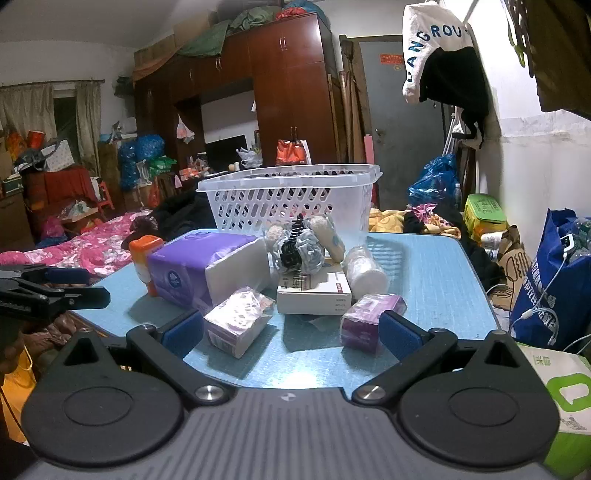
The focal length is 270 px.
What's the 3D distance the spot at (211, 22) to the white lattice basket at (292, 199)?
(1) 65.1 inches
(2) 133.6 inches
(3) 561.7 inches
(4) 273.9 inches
(2) 133.6 inches

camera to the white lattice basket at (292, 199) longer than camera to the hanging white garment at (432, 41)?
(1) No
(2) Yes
(1) No

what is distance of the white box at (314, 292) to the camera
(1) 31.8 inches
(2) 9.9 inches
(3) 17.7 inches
(2) 9.9 inches

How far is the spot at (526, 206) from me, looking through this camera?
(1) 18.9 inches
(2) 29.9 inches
(2) 29.9 inches

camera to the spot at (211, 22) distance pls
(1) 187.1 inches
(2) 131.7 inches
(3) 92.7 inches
(3) 92.7 inches

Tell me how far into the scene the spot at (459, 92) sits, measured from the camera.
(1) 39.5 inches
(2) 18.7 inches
(1) 39.5 inches

